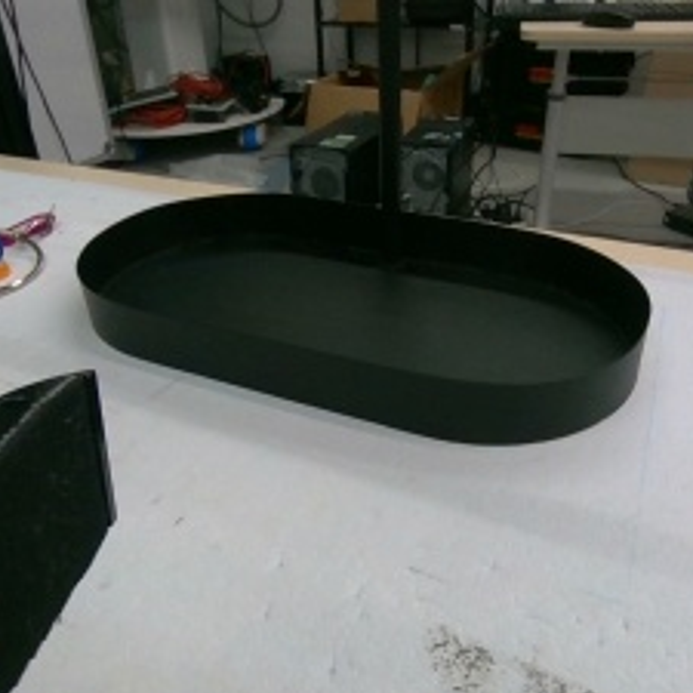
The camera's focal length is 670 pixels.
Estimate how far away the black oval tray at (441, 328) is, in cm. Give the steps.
True size ~ 28.6 cm
Edge pixels: (77, 266), (640, 360)
Apparent size = sqrt((640 - 77)**2 + (360 - 266)**2) = 571 px
Distance from the camera = focal length * true size / apparent size = 670 * 28.6 / 571 = 33.6 cm
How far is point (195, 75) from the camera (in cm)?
277.7
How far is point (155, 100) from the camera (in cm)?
268.0
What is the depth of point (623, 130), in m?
1.779
